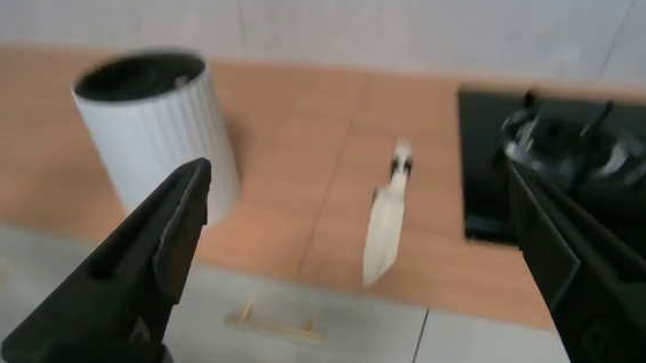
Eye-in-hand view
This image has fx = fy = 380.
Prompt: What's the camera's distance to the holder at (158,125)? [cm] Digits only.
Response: 38.5

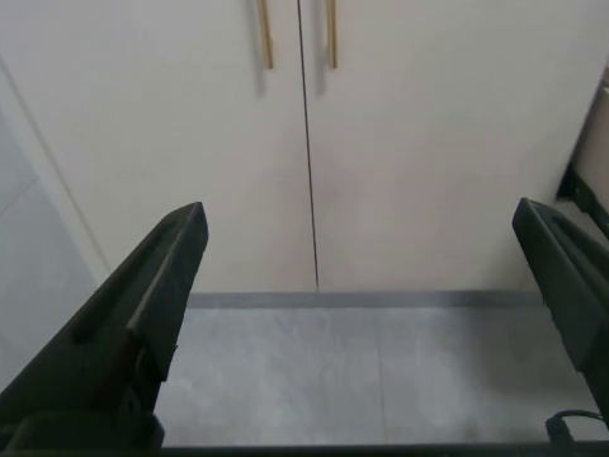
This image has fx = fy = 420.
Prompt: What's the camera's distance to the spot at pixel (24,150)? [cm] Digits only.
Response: 67.3

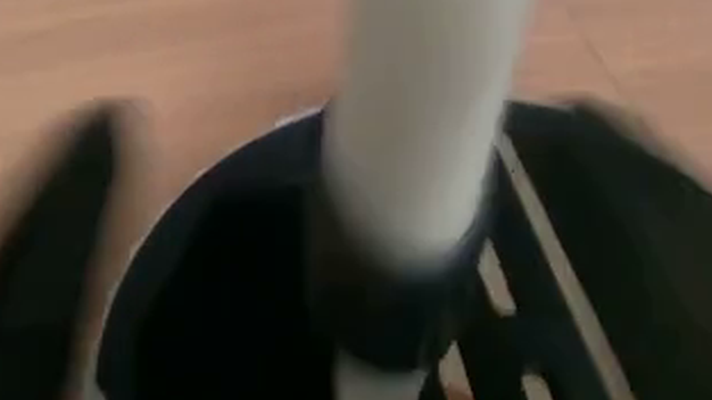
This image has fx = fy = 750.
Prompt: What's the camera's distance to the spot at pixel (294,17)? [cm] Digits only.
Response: 53.8

